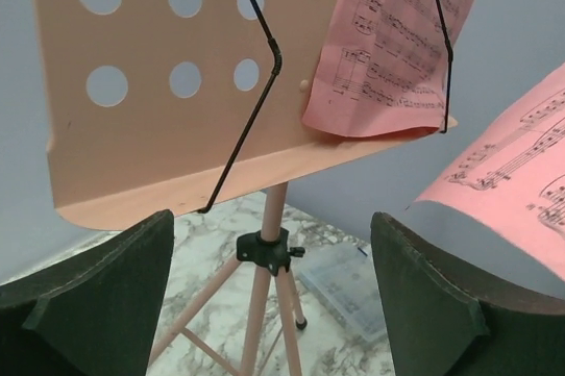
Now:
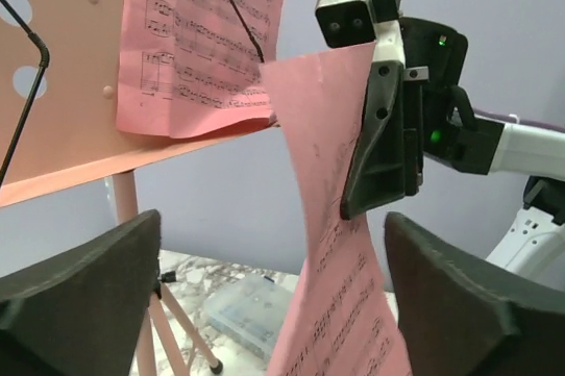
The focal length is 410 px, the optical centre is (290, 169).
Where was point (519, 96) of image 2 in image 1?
out of view
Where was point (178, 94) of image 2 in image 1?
[361, 92]
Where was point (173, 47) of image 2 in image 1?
[372, 46]
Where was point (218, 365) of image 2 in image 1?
[304, 322]
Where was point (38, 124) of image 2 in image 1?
[243, 115]
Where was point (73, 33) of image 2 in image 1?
[290, 26]
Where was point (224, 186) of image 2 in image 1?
hidden
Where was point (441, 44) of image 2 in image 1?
moved
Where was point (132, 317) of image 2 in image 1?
on the gripper
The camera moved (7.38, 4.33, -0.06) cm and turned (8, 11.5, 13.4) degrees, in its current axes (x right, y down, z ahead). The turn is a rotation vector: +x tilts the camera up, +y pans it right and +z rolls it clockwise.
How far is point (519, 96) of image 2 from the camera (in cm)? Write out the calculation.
Match in image 1: out of view, so can't triangulate
Depth by eye ≈ 71.7 cm
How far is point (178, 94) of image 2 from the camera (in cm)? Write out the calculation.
Match in image 1: (361, 92)
Lens distortion: small
With the camera's turn undone = (361, 92) rotated by (-8, -11.5, -13.4) degrees = (266, 146)
Shift in x = 266 - 178 = 88 px
Pixels from centre = 266 - 290 = -24 px
Depth = (focal length * move right - pixels from centre * move ahead) / shift = (410 * 7.38 - (-24) * (-0.06)) / 88 = (3025.8 - 1.44) / 88 = 3024.36 / 88 = 34.4 cm
